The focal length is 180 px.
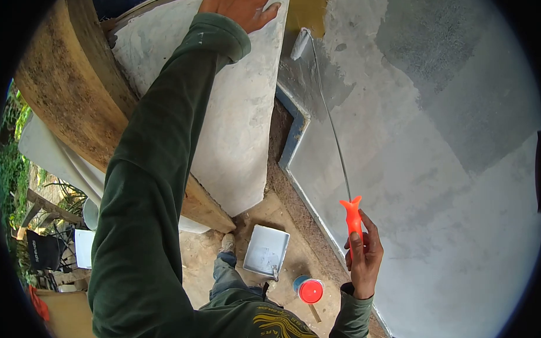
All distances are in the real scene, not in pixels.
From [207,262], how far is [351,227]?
1195 mm

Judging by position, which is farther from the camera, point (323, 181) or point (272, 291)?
point (272, 291)

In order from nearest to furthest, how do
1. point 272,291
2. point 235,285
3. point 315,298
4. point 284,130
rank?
point 235,285 → point 284,130 → point 315,298 → point 272,291

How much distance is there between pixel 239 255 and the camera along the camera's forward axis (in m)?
1.194

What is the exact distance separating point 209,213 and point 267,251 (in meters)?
0.762

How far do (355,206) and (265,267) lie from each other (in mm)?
1085

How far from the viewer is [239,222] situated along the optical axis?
1321mm

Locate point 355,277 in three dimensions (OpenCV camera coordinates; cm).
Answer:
(15.8, 20.1, 26.4)

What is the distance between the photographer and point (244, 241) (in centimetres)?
125.2

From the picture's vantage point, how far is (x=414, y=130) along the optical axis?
0.277m

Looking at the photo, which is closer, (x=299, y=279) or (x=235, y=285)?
(x=235, y=285)

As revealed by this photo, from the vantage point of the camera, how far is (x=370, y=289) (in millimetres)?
249

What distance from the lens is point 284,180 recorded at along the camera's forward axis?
1121mm

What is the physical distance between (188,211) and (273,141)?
2.035ft

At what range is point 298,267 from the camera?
1.219 meters

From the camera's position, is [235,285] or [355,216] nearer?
[355,216]

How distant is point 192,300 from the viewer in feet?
3.401

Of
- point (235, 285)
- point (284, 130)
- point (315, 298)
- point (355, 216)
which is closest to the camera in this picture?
point (355, 216)

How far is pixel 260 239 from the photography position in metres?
1.242

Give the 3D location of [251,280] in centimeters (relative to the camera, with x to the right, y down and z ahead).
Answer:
(-14.6, 83.5, 116.8)

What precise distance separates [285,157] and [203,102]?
712 millimetres

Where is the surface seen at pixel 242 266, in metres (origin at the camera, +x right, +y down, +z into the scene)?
(-0.203, 0.699, 1.148)

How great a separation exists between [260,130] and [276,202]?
0.923 meters
